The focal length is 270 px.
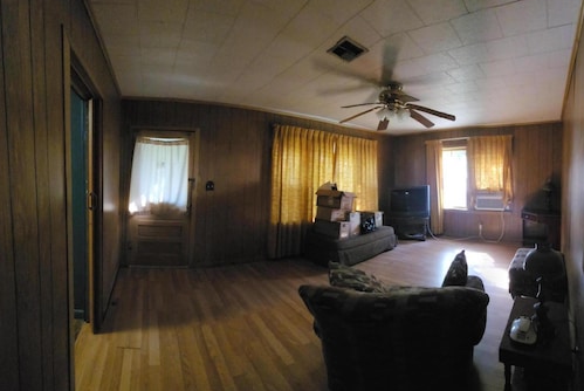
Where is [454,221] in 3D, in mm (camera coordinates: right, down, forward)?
(3447, 550, 5252)

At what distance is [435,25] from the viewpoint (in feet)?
5.58

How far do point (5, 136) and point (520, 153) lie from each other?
6.14 metres

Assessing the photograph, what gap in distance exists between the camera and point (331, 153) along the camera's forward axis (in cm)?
474

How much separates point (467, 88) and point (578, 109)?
54.3 inches

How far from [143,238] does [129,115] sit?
164cm

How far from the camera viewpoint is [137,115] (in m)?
3.76

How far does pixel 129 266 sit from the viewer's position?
3829mm

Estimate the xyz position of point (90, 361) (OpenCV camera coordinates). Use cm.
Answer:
(-129, 108, 189)

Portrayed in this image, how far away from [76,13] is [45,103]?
84 cm

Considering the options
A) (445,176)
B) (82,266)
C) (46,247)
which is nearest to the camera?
(46,247)

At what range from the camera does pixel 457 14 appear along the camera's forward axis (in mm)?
1577

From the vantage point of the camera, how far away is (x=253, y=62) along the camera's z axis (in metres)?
2.49

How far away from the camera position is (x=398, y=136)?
19.6 ft

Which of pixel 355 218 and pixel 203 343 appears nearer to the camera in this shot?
pixel 203 343

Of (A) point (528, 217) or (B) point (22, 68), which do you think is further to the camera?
(A) point (528, 217)

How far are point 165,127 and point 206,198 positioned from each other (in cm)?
109

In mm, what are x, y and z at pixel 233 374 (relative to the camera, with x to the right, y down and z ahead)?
(-345, 1106, 1704)

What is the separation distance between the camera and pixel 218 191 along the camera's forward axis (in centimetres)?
397

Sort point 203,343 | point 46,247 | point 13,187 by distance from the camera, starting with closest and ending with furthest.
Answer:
point 13,187
point 46,247
point 203,343

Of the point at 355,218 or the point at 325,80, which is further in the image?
the point at 355,218

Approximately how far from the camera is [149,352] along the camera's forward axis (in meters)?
1.96

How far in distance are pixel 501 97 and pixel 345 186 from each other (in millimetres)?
2680
